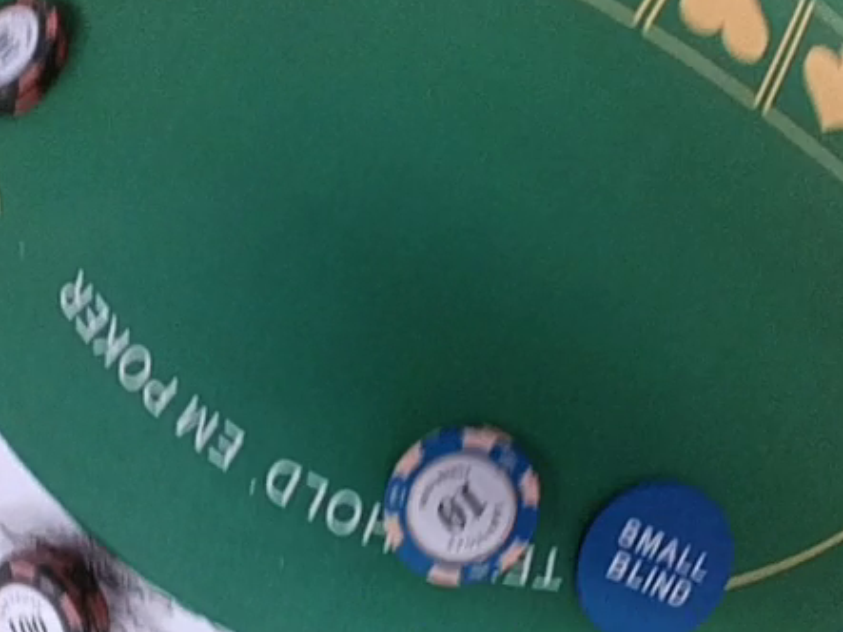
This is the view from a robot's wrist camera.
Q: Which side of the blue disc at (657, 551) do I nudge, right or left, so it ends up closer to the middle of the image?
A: right
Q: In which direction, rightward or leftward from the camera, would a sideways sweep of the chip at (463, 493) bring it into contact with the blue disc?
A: rightward
